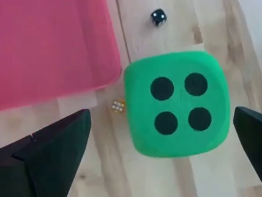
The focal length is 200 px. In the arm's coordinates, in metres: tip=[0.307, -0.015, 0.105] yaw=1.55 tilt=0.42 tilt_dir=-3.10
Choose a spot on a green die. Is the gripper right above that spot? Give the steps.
Green die: at (174, 103)
Spot straight below the gripper: (163, 114)
Gap right in the image ≈ 0.009 m
Gap up in the image ≈ 0.008 m
Image right, in the arm's axes = (cos(yaw), sin(yaw)) = (cos(1.55), sin(1.55)) = (0.021, 1.000)
Image up, in the arm's axes = (-sin(yaw), cos(yaw)) = (-1.000, 0.021)
Move = gap right * image right + gap up * image up = 0.009 * (0.021, 1.000) + 0.008 * (-1.000, 0.021) = (-0.008, 0.009) m
Goal = tip + move = (0.307, -0.015) + (-0.008, 0.009) = (0.299, -0.006) m
Length of the move = sqrt((-0.008)^2 + 0.009^2) = 0.012 m
Lined up (within 0.02 m)? 0.012 < 0.02, so yes
